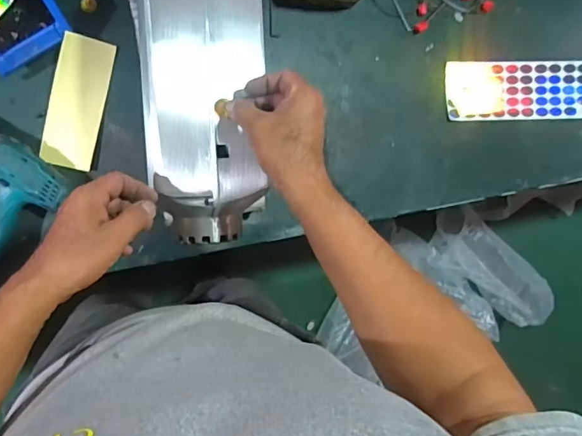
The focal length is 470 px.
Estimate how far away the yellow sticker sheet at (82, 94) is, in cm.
66.6
